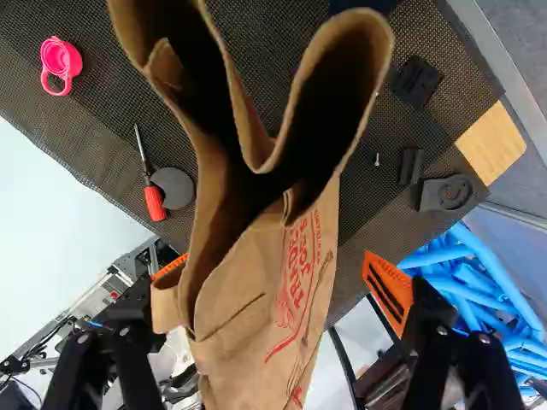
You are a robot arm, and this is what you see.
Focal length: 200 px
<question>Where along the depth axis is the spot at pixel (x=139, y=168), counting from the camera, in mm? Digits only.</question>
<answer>367</answer>
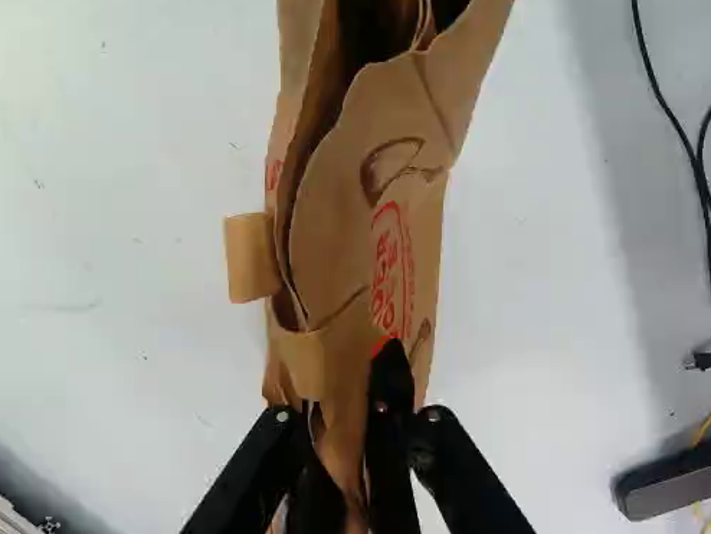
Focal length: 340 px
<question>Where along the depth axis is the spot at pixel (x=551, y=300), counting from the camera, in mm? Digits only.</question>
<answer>438</answer>
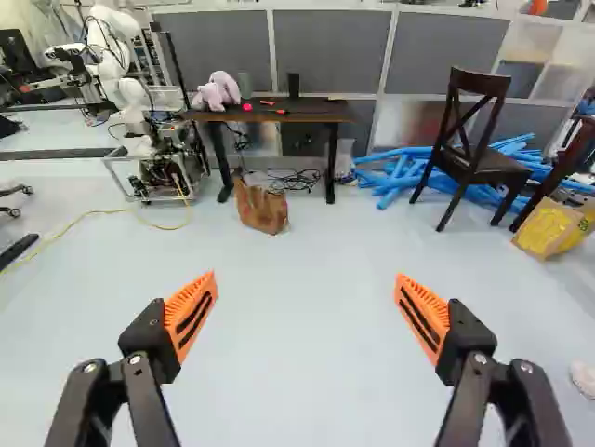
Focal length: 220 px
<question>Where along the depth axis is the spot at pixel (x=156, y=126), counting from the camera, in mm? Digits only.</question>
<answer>1496</answer>
